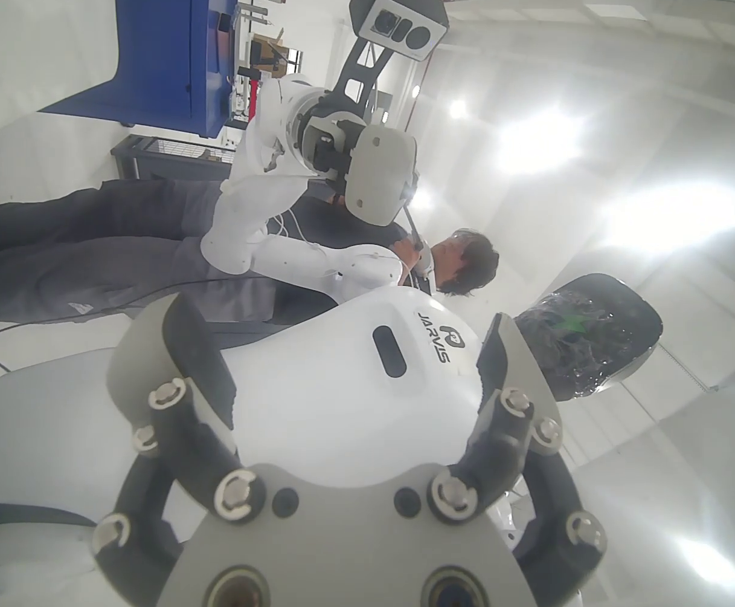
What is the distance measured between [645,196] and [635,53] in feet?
5.91

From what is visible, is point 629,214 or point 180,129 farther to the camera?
point 629,214

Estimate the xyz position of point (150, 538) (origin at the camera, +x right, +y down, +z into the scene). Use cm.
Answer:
(-4.5, 4.9, 5.4)

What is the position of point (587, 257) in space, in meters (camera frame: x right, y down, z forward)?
(3.094, -0.641, 4.103)

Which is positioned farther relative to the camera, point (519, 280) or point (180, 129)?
point (519, 280)

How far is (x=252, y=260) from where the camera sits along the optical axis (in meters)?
0.58

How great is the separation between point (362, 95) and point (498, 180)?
18.252ft

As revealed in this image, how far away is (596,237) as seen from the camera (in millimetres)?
3976

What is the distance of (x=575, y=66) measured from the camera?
3.87m

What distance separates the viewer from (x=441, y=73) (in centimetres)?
571.0

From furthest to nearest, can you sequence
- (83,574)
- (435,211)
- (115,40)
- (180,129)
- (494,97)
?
(435,211) > (494,97) > (180,129) > (115,40) > (83,574)

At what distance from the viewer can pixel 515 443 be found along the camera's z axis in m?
0.07

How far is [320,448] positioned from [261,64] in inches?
135.74

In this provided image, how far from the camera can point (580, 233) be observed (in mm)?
4123

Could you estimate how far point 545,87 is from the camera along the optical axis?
4.22 metres

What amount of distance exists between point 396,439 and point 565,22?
20.299 ft

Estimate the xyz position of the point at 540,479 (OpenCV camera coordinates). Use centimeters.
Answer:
(4.3, 4.4, 7.2)

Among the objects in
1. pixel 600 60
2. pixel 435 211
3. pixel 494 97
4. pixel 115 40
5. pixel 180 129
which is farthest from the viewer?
pixel 435 211

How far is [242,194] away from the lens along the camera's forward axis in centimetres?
41.3

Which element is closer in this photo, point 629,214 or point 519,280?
point 629,214

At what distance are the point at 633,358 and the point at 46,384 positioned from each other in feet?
2.36

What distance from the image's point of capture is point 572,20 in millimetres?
3774

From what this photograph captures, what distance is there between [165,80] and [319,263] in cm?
48.3
